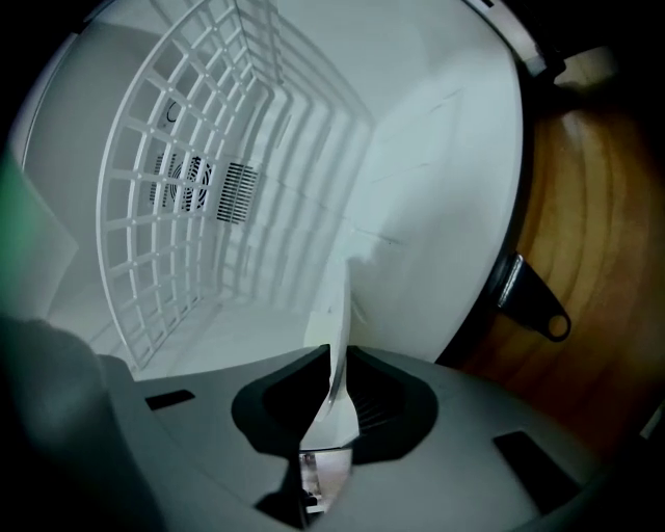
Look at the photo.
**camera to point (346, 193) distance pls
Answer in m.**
0.229 metres.

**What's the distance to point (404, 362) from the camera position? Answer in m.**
0.075 metres.

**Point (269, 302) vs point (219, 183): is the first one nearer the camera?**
No.

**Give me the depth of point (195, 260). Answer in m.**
0.194 metres.

